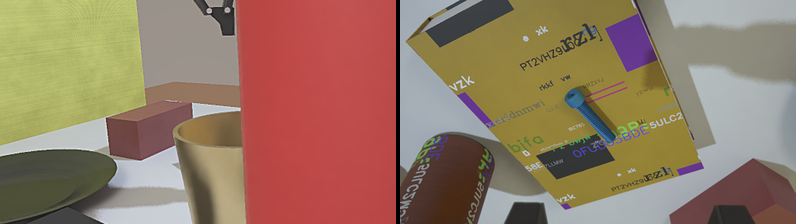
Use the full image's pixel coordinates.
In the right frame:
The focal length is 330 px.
Query: If we only count the gripper's forward direction, how far is the block from the fingertips?
Options: 12.7 centimeters | 6.6 centimeters
Result: 12.7 centimeters
Query: The gripper tips — how far from the can?
Options: 32.6 centimeters | 19.1 centimeters
Result: 19.1 centimeters
Query: Does reaching the block mean moving the hand left or right?
Options: left | right
Result: right
